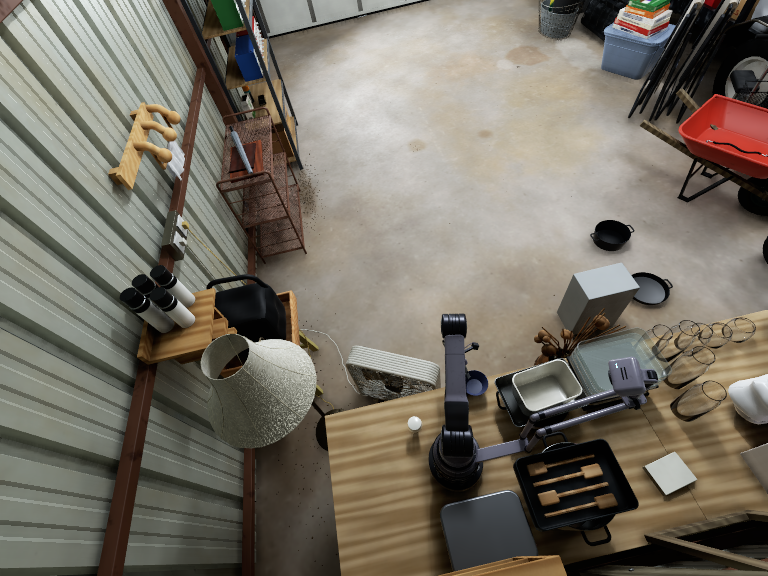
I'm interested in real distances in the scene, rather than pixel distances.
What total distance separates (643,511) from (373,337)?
6.034ft

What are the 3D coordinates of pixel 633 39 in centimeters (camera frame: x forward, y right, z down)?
(393.7, 253.6, -252.6)

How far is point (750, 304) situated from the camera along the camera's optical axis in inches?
102.38

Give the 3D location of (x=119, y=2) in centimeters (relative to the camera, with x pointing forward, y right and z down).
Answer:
(211.2, -144.2, -155.7)

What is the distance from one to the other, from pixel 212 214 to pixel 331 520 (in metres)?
2.10

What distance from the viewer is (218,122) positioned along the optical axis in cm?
331.6

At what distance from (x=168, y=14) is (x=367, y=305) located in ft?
8.31

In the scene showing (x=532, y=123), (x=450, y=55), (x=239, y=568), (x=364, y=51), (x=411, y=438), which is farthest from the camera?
(x=364, y=51)

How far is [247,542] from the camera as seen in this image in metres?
2.03

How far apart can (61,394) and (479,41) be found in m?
5.84

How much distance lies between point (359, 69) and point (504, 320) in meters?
4.14

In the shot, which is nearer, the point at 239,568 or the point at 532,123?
the point at 239,568

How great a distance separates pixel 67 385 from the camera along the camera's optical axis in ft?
4.01

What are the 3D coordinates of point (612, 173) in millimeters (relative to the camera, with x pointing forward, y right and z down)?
(3461, 2042, -1023)

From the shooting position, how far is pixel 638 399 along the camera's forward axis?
108.6 centimetres

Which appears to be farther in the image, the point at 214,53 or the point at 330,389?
the point at 214,53

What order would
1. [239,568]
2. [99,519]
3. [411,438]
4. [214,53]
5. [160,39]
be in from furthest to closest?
[214,53] > [160,39] > [239,568] > [411,438] > [99,519]

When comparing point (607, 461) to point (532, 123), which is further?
point (532, 123)

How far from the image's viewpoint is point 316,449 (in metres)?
2.44

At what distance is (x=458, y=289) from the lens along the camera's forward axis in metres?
2.98

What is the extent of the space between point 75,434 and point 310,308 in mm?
1923

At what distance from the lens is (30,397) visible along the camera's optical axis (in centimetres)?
109.0

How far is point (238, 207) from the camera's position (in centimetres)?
330.6
